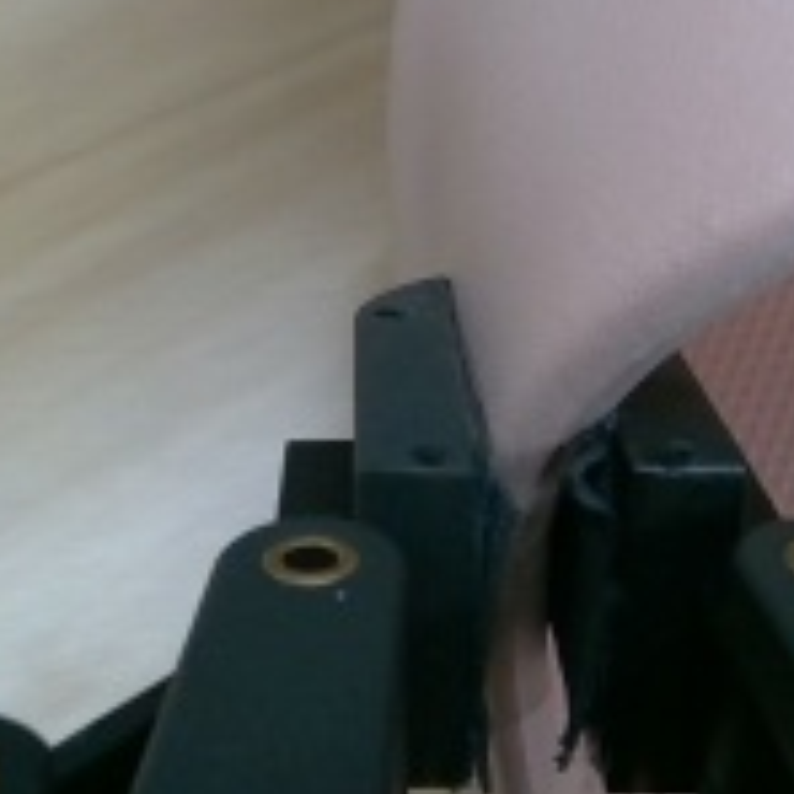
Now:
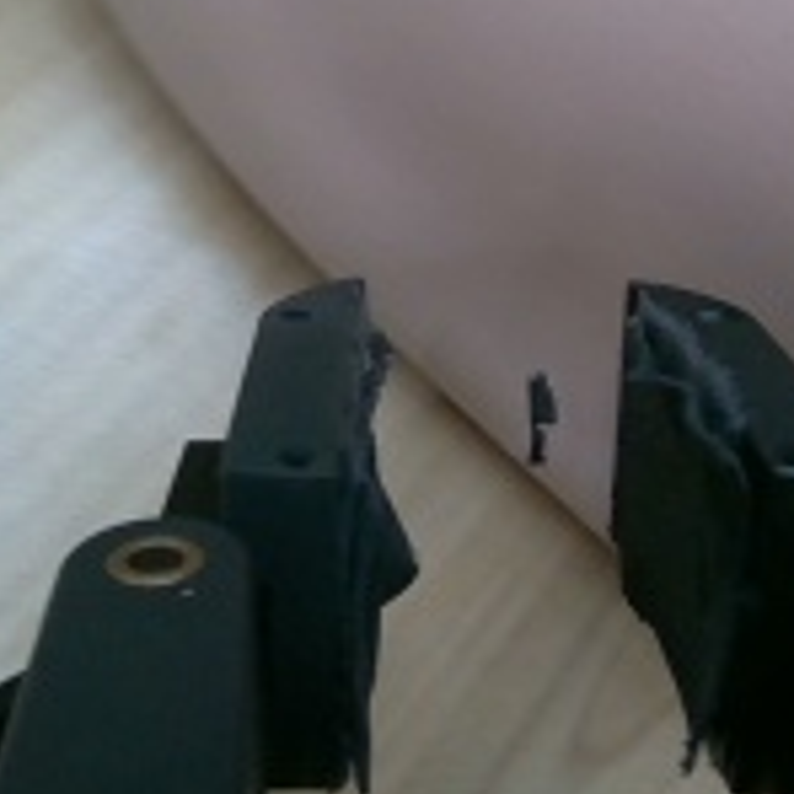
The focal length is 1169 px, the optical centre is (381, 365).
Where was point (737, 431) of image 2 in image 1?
on the gripper
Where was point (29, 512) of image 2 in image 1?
hidden
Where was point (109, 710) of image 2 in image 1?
on the gripper
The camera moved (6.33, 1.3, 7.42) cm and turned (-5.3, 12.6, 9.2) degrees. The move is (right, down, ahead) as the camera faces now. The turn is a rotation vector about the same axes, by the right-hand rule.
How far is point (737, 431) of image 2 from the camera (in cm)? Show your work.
Same point in image 1: it moves with the camera, so can't triangulate
Depth ≈ 8.1 cm
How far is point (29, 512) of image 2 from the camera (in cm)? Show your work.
Same point in image 1: hidden, so can't triangulate
Depth ≈ 13.4 cm
